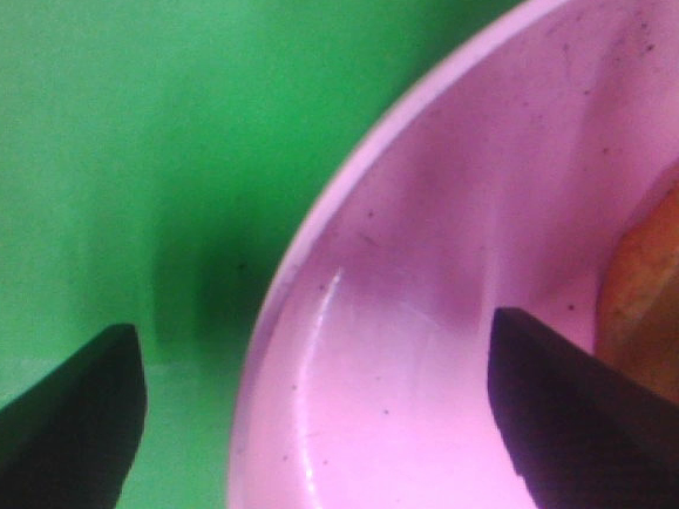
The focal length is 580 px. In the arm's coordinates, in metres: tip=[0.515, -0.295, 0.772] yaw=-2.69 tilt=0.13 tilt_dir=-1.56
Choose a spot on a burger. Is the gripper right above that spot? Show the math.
Burger: at (646, 298)
Where the gripper would land: (303, 345)
Offset right in the picture ≈ 0.069 m
Offset up in the picture ≈ 0.012 m
Picture right, in the arm's axes = (cos(yaw), sin(yaw)) = (cos(-2.69), sin(-2.69)) = (-0.900, -0.436)
Picture up, in the arm's axes = (-sin(yaw), cos(yaw)) = (0.436, -0.900)
Move = offset right × picture right + offset up × picture up = 0.069 × (-0.900, -0.436) + 0.012 × (0.436, -0.900) = (-0.057, -0.041) m
New position = tip + move = (0.515, -0.295) + (-0.057, -0.041) = (0.458, -0.336) m
Distance to move = √((-0.057)² + (-0.041)²) = 0.070 m
Lined up (within 0.02 m)? 0.070 ≥ 0.02, so no
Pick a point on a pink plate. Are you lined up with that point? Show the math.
Pink plate: at (398, 333)
Where the gripper would land: (303, 345)
Offset right in the picture ≈ 0.020 m
Offset up in the picture ≈ 0.002 m
Picture right, in the arm's axes = (cos(yaw), sin(yaw)) = (cos(-2.69), sin(-2.69)) = (-0.900, -0.436)
Picture up, in the arm's axes = (-sin(yaw), cos(yaw)) = (0.436, -0.900)
Move = offset right × picture right + offset up × picture up = 0.020 × (-0.900, -0.436) + 0.002 × (0.436, -0.900) = (-0.017, -0.011) m
New position = tip + move = (0.515, -0.295) + (-0.017, -0.011) = (0.498, -0.306) m
Distance to move = √((-0.017)² + (-0.011)²) = 0.02025 m
Lined up (within 0.02 m)? 0.02025 ≥ 0.02, so no
